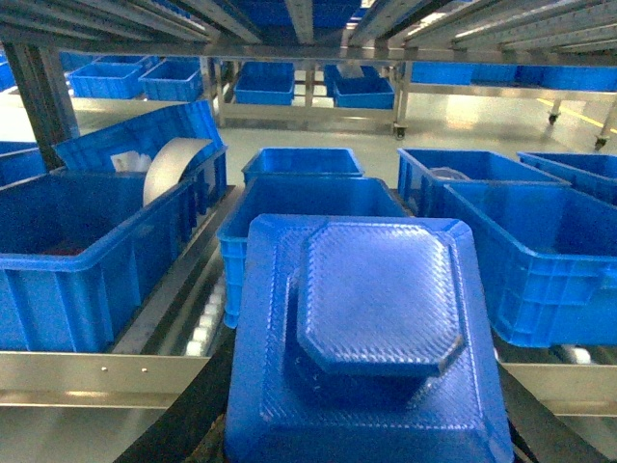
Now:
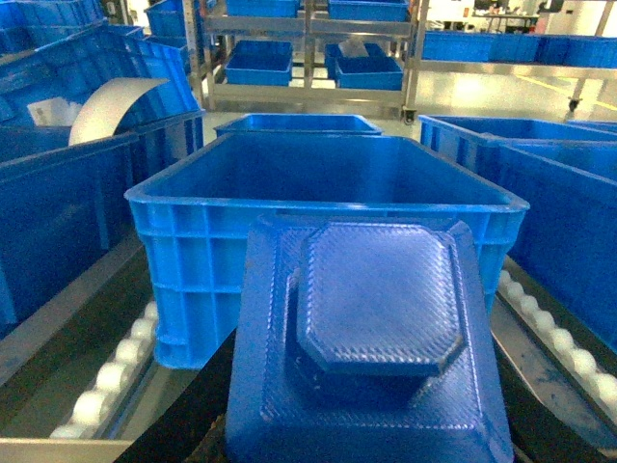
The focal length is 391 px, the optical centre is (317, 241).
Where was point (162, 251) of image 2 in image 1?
[233, 265]
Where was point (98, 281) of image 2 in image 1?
[179, 281]
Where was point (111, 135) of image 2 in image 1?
[176, 184]
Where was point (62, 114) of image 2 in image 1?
[134, 162]
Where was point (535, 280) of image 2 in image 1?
hidden
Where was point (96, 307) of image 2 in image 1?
[181, 297]
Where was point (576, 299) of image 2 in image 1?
hidden
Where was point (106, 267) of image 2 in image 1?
[181, 273]
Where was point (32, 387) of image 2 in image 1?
[159, 340]
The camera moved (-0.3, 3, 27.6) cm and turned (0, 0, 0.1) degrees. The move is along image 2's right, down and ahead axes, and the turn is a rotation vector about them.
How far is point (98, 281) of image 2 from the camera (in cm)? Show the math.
Match in image 1: (179, 281)
Lens distortion: small
Corrected for the turn = (179, 281) rotated by (0, 0, -0.1) degrees = (179, 281)
Shift in x = 179 - 98 = 81 px
Pixels from centre = 179 - 317 = -138 px
Depth = (focal length * move right - pixels from centre * move ahead) / shift = (391 * (-0.3) - (-138) * 27.6) / 81 = (-117.3 - (-3808.8)) / 81 = 3691.5 / 81 = 45.6 cm
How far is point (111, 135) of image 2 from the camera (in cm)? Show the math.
Match in image 1: (176, 184)
Lens distortion: small
Corrected for the turn = (176, 184) rotated by (0, 0, -0.1) degrees = (176, 184)
Shift in x = 176 - 111 = 65 px
Pixels from centre = 176 - 317 = -141 px
Depth = (focal length * move right - pixels from centre * move ahead) / shift = (391 * (-0.3) - (-141) * 27.6) / 65 = (-117.3 - (-3891.6)) / 65 = 3774.3 / 65 = 58.1 cm
